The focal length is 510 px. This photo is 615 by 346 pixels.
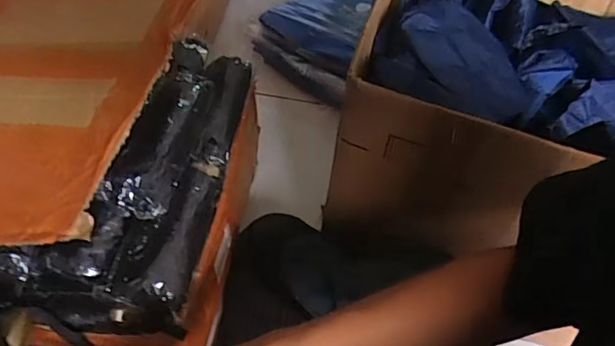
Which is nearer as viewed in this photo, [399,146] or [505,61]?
[399,146]

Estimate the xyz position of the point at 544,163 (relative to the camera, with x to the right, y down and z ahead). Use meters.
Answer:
(0.211, -0.008, 0.453)

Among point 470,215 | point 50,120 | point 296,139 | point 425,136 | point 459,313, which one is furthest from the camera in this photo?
point 296,139

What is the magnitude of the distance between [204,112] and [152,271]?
0.656 feet

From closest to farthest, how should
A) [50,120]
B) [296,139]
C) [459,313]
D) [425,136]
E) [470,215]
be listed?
[459,313]
[50,120]
[425,136]
[470,215]
[296,139]

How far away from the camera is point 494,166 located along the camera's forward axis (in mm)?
481

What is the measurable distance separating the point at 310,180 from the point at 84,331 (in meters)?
0.451

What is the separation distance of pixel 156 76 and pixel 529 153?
0.334 metres

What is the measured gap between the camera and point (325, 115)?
925 millimetres

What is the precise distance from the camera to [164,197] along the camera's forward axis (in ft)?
1.629

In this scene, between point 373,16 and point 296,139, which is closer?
point 373,16

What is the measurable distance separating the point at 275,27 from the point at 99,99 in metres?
0.563

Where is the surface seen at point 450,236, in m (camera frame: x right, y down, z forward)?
(0.159, 0.071, 0.566)

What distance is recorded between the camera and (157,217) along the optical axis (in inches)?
19.30

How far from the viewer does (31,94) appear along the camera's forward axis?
45.2 cm

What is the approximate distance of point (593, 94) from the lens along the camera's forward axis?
559 mm

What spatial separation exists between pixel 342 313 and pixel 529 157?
221 millimetres

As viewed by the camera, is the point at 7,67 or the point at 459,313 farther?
the point at 7,67

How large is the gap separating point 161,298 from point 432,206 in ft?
0.953

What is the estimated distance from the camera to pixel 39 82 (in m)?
0.461

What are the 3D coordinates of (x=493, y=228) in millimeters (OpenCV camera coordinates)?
(195, 58, 535)

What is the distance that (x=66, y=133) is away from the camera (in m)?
0.413

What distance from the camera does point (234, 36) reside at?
95.0 cm
